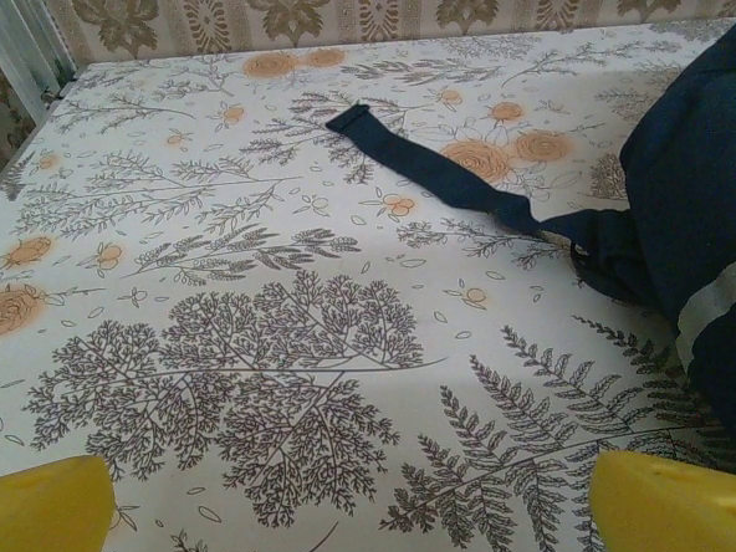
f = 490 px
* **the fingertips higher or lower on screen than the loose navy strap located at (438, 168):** lower
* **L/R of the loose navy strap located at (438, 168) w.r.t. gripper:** right
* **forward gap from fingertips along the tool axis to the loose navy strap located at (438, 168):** 190 millimeters
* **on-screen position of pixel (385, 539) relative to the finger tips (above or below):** below
